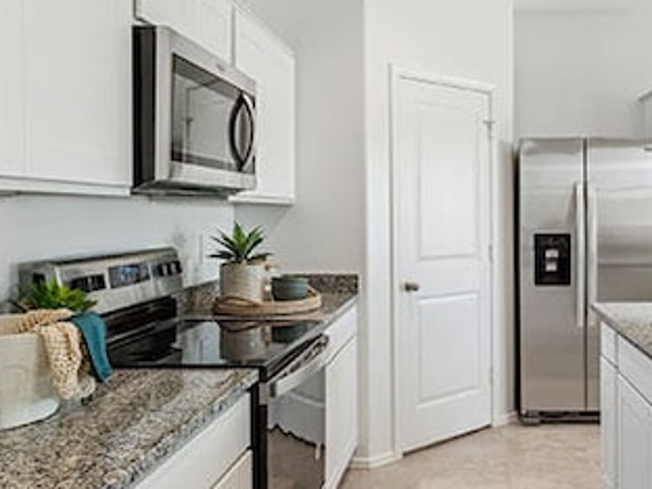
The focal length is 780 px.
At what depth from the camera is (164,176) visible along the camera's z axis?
218cm

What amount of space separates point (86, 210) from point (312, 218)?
1.52 meters

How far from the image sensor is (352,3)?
3888 mm

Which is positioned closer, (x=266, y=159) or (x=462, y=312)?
(x=266, y=159)

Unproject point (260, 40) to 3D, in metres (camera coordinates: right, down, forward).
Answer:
(-0.26, -0.86, 3.34)

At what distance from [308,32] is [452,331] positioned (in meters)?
1.77

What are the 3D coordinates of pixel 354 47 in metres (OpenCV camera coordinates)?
(0.15, -0.98, 3.89)

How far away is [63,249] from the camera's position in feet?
8.10

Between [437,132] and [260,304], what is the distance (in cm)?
167

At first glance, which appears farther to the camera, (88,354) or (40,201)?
(40,201)

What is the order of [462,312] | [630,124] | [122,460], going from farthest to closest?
1. [630,124]
2. [462,312]
3. [122,460]

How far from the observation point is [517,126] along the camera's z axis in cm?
537

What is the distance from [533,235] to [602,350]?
1.48m

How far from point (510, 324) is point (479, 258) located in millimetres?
502

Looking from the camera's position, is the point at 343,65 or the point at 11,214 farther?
the point at 343,65

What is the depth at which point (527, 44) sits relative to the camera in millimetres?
5361

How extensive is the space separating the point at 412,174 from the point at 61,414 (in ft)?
8.97

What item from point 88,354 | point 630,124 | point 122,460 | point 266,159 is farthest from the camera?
point 630,124

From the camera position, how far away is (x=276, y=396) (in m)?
2.14

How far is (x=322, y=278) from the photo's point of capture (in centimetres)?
393

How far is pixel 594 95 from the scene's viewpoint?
5.30 m

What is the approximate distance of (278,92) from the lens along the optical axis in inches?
144

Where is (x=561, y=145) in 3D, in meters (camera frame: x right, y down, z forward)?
(1.40, -0.59, 4.48)
